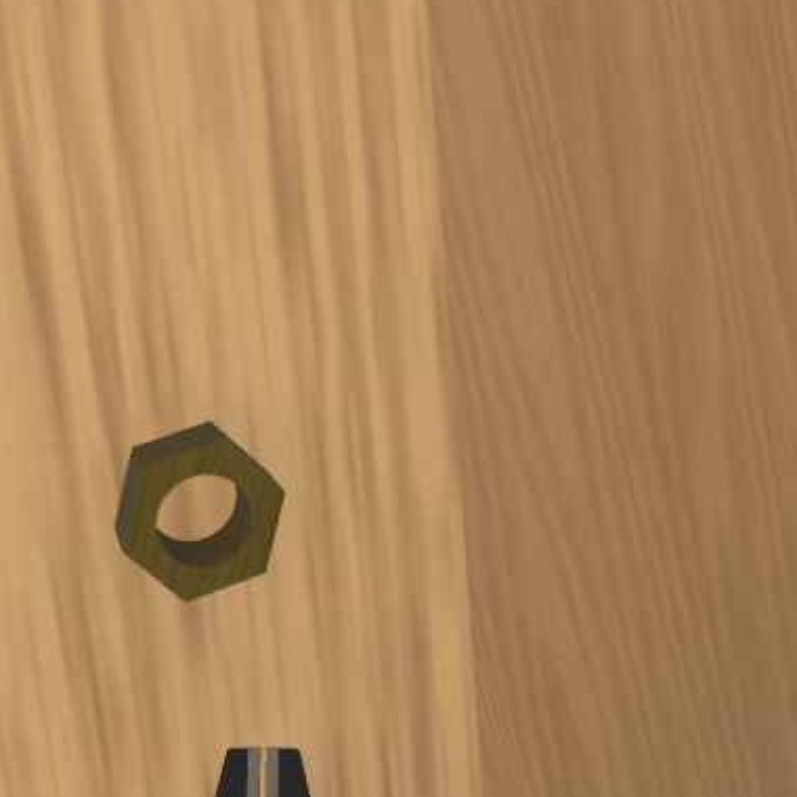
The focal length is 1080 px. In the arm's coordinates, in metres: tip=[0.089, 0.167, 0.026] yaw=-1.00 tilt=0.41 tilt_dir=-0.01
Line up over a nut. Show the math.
Nut: pixel (217, 550)
Going straight down, the gripper lands at: (184, 577)
Offset right in the image ~ 0.004 m
Offset up in the image ~ 0.008 m
Image right, in the arm's axes = (cos(yaw), sin(yaw)) = (cos(-1.00), sin(-1.00)) = (0.540, -0.841)
Image up, in the arm's axes = (-sin(yaw), cos(yaw)) = (0.841, 0.540)
Move = offset right * image right + offset up * image up = 0.004 * (0.540, -0.841) + 0.008 * (0.841, 0.540) = (0.009, 0.001) m
New position = tip + move = (0.089, 0.167) + (0.009, 0.001) = (0.098, 0.168) m
Distance to move = sqrt(0.009**2 + 0.001**2) = 0.009 m
Already lined up (within 0.02 m)? 0.009 < 0.02, so yes
